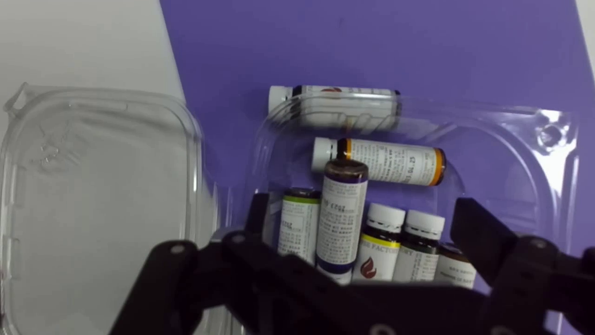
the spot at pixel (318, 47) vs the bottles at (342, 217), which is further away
The spot at pixel (318, 47) is farther.

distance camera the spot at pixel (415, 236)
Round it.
Around 20 cm.

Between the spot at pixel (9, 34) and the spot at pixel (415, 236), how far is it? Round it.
approx 29 cm

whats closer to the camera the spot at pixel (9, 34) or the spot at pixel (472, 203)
The spot at pixel (472, 203) is in front.

